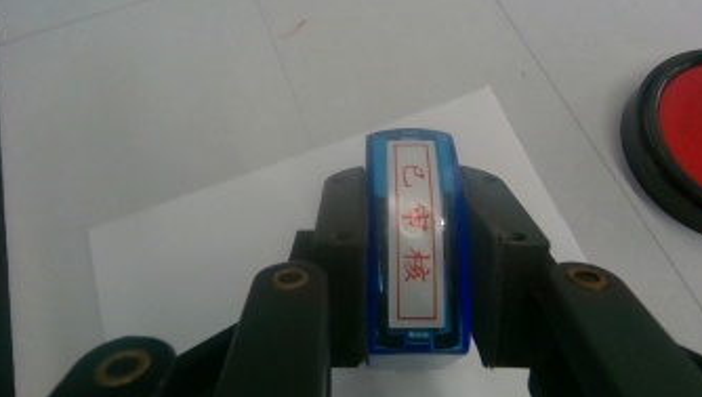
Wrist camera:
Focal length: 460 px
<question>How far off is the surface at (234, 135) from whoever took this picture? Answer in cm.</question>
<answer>Roughly 16.7 cm.</answer>
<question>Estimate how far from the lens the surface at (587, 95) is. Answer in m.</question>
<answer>Somewhere near 0.164 m.</answer>
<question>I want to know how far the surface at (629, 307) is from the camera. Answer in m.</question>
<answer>About 0.061 m from the camera.</answer>
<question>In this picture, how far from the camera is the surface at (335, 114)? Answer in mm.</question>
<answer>168 mm from the camera.</answer>
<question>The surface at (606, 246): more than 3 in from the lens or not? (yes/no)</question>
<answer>yes</answer>
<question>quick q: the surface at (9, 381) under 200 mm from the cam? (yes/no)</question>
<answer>yes</answer>
